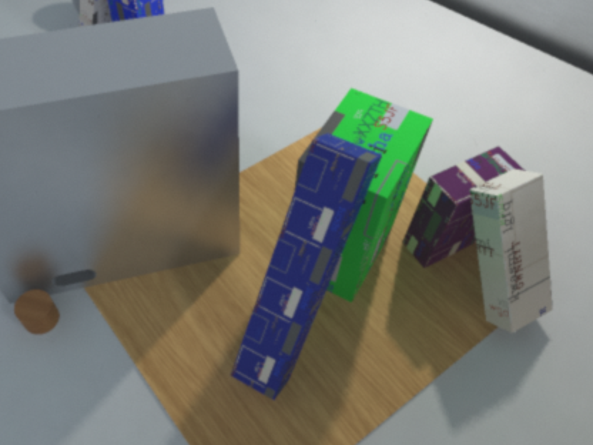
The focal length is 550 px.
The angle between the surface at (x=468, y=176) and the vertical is 90°.
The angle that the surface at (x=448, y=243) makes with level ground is 90°.
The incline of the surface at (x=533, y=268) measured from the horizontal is 54°.
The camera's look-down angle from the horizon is 53°.
